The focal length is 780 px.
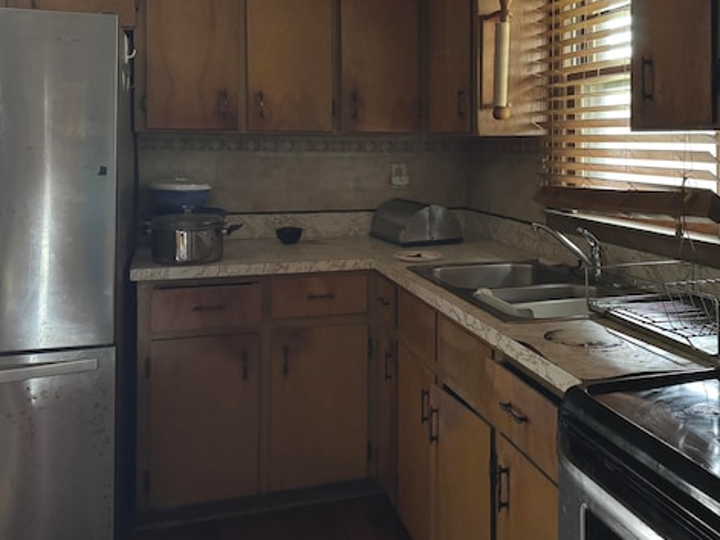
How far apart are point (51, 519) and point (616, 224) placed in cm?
197

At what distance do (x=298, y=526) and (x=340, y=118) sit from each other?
158 cm

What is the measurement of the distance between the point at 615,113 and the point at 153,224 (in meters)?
1.60

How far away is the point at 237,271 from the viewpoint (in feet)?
8.84

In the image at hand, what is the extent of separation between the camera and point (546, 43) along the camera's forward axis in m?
2.75

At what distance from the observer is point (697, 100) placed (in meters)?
1.51

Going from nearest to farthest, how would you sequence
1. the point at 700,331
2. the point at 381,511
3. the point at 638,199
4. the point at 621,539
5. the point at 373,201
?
1. the point at 621,539
2. the point at 700,331
3. the point at 638,199
4. the point at 381,511
5. the point at 373,201

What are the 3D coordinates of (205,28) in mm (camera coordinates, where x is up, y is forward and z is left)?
(907, 3003, 577)

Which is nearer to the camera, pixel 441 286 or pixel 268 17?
pixel 441 286

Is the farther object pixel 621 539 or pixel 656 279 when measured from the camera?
pixel 656 279

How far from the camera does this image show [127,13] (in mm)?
2922

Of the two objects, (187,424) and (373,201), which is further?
(373,201)

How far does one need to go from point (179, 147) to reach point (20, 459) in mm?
1422

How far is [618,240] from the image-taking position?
2328 millimetres

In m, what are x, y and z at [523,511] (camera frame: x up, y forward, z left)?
(-0.50, 1.57, -0.34)

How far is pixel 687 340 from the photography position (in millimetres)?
1450

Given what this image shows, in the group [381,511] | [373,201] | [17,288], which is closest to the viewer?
[17,288]

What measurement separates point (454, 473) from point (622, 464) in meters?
1.01

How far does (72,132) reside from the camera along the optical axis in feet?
7.78

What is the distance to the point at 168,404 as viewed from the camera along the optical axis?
272 centimetres

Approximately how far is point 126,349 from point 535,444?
64.9 inches

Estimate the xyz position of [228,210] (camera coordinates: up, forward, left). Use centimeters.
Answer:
(25, 335, 55)

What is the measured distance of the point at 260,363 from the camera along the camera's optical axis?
9.19 ft
